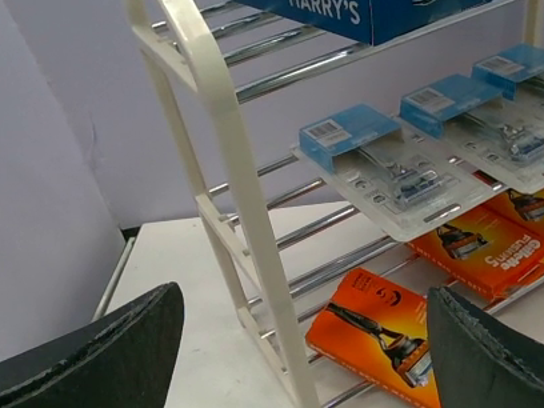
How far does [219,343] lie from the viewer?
61.2cm

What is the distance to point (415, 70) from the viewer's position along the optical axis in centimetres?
66.7

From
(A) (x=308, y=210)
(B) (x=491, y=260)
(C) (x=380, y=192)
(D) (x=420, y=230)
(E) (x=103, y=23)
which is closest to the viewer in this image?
(D) (x=420, y=230)

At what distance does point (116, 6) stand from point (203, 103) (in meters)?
0.429

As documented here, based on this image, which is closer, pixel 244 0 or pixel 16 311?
pixel 244 0

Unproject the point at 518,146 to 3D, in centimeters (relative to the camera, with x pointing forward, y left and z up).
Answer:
(45.8, -22.3, 5.3)

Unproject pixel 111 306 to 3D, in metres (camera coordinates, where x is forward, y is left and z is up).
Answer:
(0.705, 0.210, -0.135)

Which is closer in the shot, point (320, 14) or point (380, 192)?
point (320, 14)

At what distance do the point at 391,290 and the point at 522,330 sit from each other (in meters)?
0.152

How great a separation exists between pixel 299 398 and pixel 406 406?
0.120 m

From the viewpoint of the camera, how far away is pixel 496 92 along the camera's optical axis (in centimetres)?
52.3

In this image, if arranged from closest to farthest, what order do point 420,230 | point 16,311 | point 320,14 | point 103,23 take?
point 320,14 < point 420,230 < point 16,311 < point 103,23

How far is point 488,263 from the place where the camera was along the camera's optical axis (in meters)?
0.548

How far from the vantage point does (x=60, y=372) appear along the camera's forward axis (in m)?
0.085

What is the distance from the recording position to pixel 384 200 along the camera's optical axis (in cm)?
44.6

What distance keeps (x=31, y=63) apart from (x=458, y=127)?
1.714 ft

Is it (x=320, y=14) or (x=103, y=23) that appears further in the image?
(x=103, y=23)

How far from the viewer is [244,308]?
60.1 cm

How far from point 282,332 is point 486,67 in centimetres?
38.2

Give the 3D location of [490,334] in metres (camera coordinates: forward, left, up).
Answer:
(0.098, -0.043, -0.026)

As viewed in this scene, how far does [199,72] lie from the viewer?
276 millimetres

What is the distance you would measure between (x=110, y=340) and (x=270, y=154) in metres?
0.666

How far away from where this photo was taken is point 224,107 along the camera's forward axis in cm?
28.7
